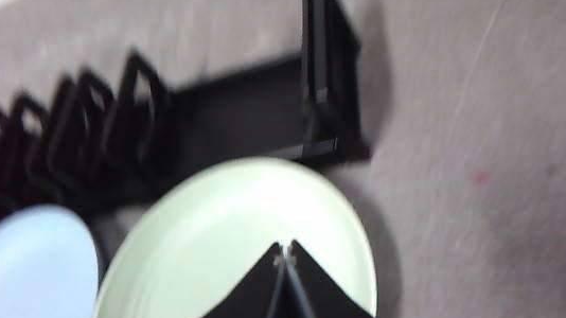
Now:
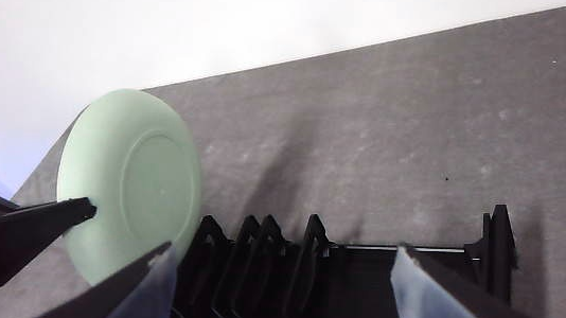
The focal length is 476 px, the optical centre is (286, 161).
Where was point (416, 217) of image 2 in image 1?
[260, 42]
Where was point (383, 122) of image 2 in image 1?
out of view
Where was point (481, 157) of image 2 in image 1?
out of view
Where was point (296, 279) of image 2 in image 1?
[117, 113]
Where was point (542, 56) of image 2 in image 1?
out of view
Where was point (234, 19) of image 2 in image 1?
out of view
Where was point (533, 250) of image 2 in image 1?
[374, 32]
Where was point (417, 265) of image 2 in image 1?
on the gripper
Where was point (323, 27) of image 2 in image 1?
out of view
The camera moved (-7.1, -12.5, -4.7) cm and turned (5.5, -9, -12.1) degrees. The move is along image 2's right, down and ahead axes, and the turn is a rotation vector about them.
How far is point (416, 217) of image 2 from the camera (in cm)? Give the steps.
Same point in image 1: (260, 42)
Lens distortion: small
Corrected for the turn = (260, 42) rotated by (-5.5, 9, 12.1) degrees = (355, 94)
Shift in y = 94 - 217 = -123 px
Pixels from centre = 94 - 161 = -67 px
Depth = (focal length * move down - pixels from centre * move ahead) / shift = (476 * (-12.5) - (-67) * (-4.7)) / (-123) = (-5950 - 314.9) / (-123) = -6264.9 / (-123) = 50.9 cm
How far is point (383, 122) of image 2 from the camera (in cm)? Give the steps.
Same point in image 1: out of view, so can't triangulate
Depth by eye: about 63.1 cm
